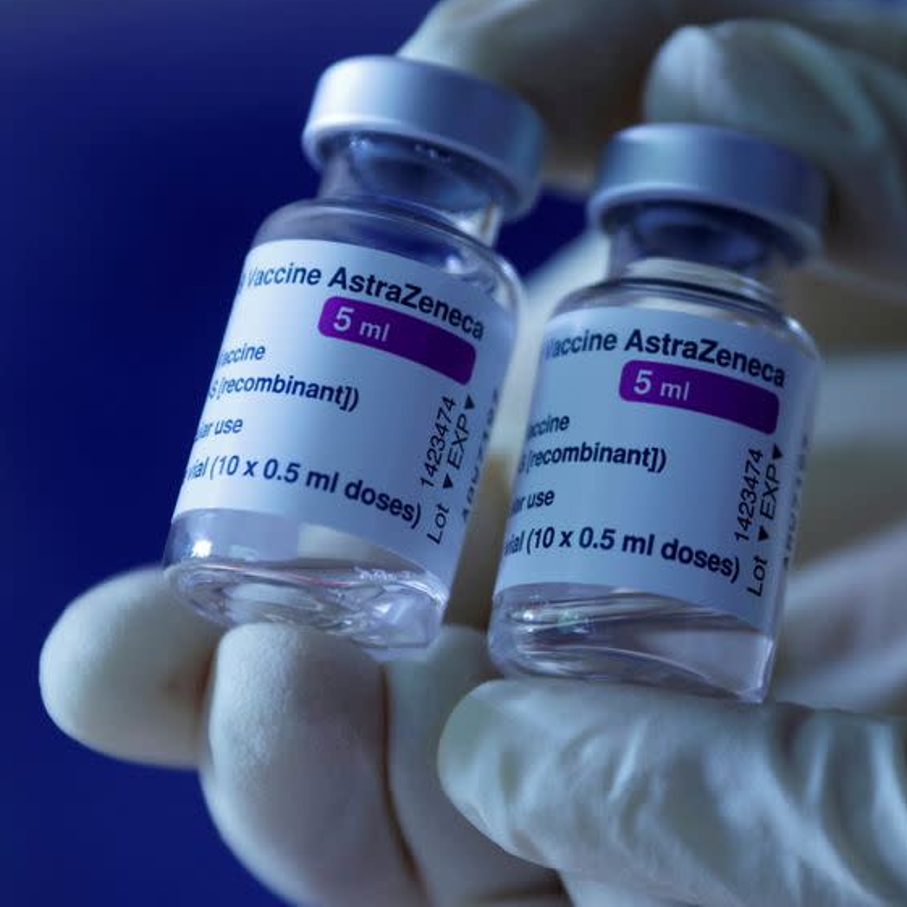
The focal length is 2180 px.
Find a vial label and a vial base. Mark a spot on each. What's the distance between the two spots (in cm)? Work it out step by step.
Vial label: pixel (353, 396), depth: about 17.8 cm
Vial base: pixel (628, 639), depth: about 18.1 cm
Offset in the image plane: about 3.0 cm
Depth offset = 18.1 - 17.8 = 0.3 cm
Total distance = sqrt(offset in the image plane^2 + depth offset^2) = sqrt(3.0^2 + 0.3^2) = 3.0 cm
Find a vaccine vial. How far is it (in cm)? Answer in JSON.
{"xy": [364, 362], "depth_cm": 17.9}
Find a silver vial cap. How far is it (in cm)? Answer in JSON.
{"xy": [430, 117], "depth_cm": 18.9}
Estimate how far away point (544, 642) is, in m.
0.183
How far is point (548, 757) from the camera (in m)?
0.178
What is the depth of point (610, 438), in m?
0.179
